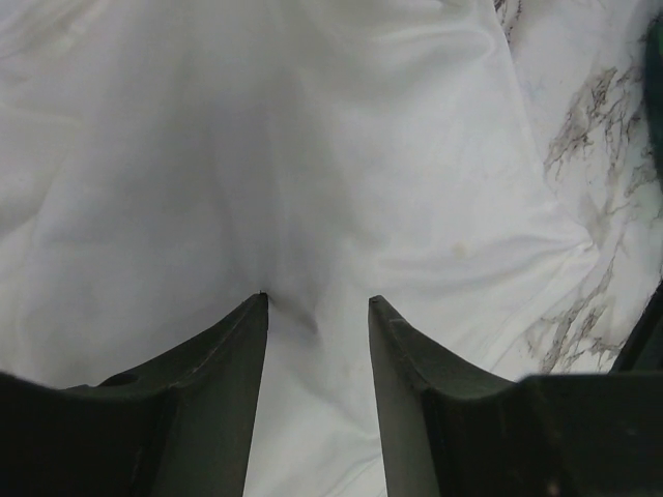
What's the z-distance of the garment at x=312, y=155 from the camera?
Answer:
roughly 0.180 m
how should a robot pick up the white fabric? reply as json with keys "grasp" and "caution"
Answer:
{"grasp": "pinch a fold or an edge between the fingertips and lift slowly", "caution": "it's soft and thin, so avoid snagging it or pressing hard into the surface below"}
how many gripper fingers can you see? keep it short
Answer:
two fingers
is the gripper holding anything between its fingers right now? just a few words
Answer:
no, the fingers are open and empty
